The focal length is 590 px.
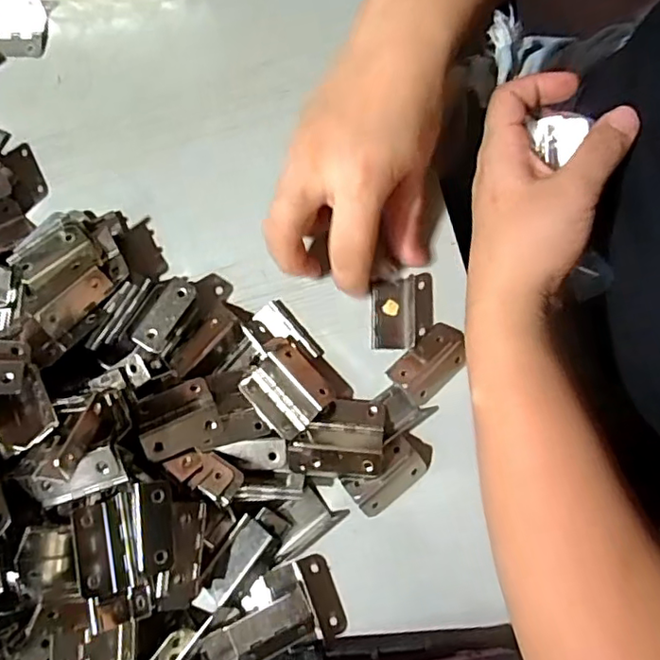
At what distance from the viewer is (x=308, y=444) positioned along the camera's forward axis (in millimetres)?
302

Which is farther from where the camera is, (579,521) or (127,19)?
(127,19)

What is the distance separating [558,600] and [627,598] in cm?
2.7

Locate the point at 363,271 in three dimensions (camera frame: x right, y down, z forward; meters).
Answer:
(0.017, -0.030, 0.300)

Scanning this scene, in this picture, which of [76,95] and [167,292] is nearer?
[167,292]

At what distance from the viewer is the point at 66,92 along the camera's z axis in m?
0.370

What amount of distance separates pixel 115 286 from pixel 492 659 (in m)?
0.263

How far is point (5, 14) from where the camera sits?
1.241 ft

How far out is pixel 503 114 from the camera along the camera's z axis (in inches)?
11.96

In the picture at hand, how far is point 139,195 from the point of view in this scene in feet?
1.158

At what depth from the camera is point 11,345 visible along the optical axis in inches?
11.53

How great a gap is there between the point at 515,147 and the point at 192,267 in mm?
189

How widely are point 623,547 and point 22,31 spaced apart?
44.7cm

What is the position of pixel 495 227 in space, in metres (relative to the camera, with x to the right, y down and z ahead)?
(0.080, -0.050, 0.284)

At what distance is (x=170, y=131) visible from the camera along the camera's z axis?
0.360m

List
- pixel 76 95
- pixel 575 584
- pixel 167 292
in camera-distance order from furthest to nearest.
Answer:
pixel 76 95 > pixel 167 292 > pixel 575 584

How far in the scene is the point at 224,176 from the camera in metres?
0.358

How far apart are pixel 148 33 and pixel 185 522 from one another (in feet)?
0.990

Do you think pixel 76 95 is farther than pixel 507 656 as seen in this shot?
Yes

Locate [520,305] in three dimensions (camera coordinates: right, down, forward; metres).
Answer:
(0.090, -0.011, 0.277)

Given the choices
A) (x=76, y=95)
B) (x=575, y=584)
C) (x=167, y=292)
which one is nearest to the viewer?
(x=575, y=584)

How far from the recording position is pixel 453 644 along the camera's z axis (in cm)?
28.7

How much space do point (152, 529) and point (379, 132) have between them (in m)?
0.214
